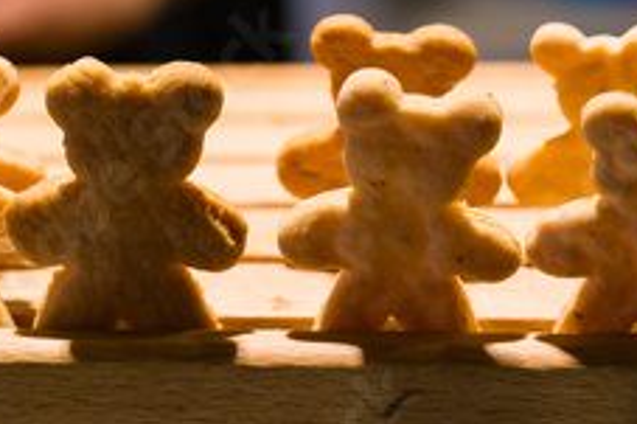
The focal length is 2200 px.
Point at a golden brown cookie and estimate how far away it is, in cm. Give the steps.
Location: (127, 203)
Endpoints: (119, 327), (138, 77)
Size in the image = √((138 - 119)² + (327 - 77)²) = 251 px
Real size ≈ 6.1 cm
Distance from the camera = focal length × real size / size in the image = 2200 × 6.1 / 251 = 53.5 cm
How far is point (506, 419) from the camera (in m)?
0.52
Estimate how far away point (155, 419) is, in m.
0.53
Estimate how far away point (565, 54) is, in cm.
59.8
